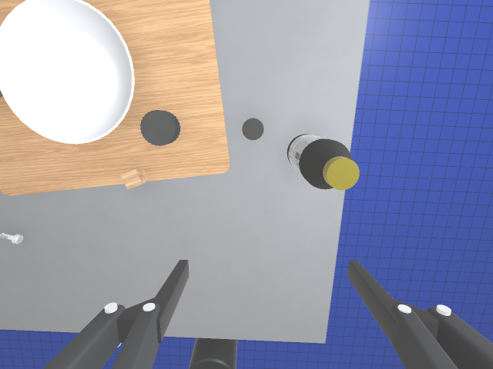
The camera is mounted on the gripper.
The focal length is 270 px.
> You're trying to reach the bowl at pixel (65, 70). Move left or right?
left
> Robot: what's my move to the block at pixel (134, 177) in my own frame, on all axes? [m]
left: 0.183 metres, up: 0.006 metres, forward: 0.256 metres
> up or down, tool frame, gripper line to the cap at pixel (159, 127), how far
[m]
up: 0.079 metres
